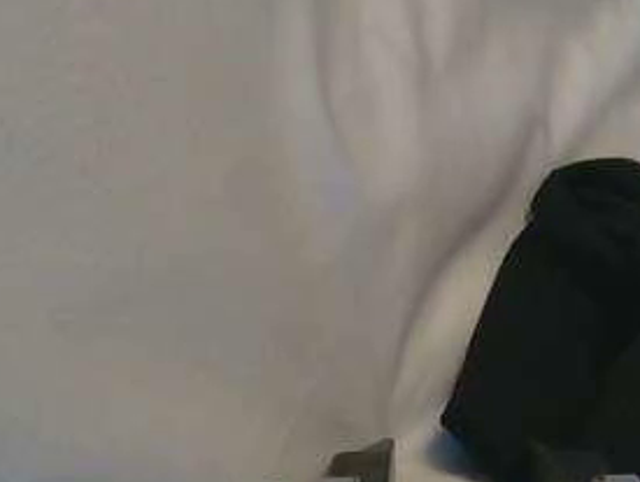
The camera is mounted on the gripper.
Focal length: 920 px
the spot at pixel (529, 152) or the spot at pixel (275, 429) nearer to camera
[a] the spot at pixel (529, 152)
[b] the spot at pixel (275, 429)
b
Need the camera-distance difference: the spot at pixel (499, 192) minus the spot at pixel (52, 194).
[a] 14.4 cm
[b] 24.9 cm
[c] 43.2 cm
a
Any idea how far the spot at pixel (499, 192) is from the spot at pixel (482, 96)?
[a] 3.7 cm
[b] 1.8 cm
a
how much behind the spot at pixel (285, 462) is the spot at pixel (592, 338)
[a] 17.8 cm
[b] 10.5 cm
b
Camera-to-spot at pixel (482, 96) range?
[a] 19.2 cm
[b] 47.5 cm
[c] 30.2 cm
c
